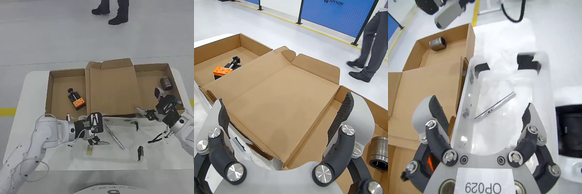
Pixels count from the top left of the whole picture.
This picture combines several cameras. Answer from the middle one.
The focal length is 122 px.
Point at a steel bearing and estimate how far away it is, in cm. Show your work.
Pixel: (380, 154)
Endpoints: (379, 171), (380, 136)
Span in pixels = sqrt((380 - 379)^2 + (171 - 136)^2) = 35 px
Physical span: about 8.4 cm
Depth = focal length * physical span / span in pixels = 122 * 8.4 / 35 = 29.3 cm
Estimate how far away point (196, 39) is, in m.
2.046
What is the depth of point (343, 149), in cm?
7.0
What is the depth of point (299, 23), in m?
2.763
